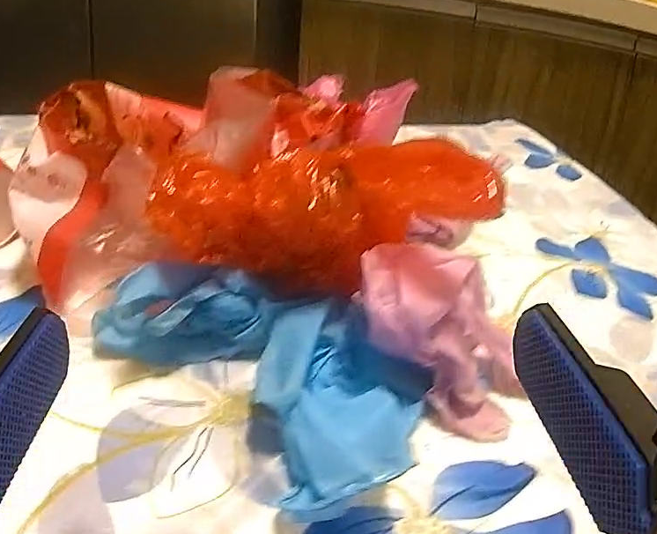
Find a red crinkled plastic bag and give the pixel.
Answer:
(321, 203)

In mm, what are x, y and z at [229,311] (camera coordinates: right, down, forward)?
(-41, 19, 225)

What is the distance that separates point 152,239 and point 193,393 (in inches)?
2.58

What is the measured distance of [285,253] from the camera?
21.8 cm

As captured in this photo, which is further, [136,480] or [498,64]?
[498,64]

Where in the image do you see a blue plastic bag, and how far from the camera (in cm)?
[294,366], 19.5 cm

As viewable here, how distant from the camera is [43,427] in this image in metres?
0.184

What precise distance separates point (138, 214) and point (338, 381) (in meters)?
0.105

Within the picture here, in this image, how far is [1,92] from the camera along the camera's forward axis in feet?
3.515

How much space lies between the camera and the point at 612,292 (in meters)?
0.308

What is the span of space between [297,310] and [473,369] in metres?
0.077

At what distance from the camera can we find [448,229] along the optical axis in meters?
0.313

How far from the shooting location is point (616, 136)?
0.866m

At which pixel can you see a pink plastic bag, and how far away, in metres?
(435, 322), 0.205 metres

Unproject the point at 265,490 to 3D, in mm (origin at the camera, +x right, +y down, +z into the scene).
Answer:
(-21, 81, 183)

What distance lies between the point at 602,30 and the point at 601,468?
922 millimetres

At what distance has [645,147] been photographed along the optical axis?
2.822ft

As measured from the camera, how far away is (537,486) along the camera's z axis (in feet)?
0.639

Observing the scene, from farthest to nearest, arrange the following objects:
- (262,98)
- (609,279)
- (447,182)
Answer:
(609,279)
(262,98)
(447,182)

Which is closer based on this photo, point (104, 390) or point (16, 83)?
point (104, 390)
